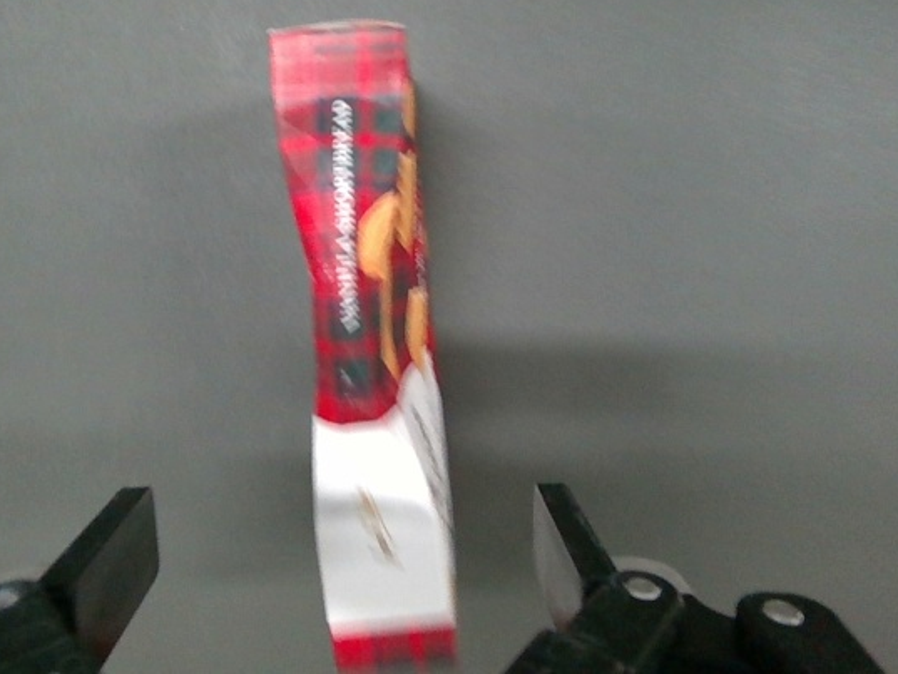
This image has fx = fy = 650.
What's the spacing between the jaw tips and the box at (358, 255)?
Approximately 0.067 m
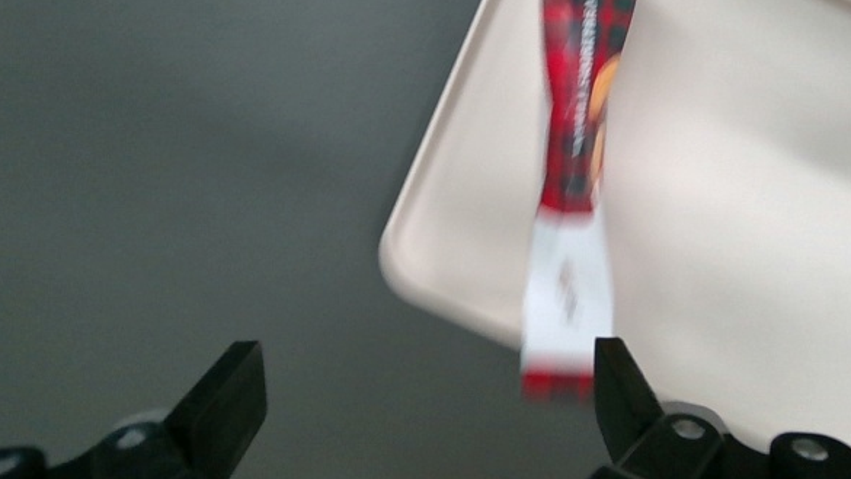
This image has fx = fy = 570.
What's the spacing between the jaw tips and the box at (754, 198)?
Approximately 0.257 m
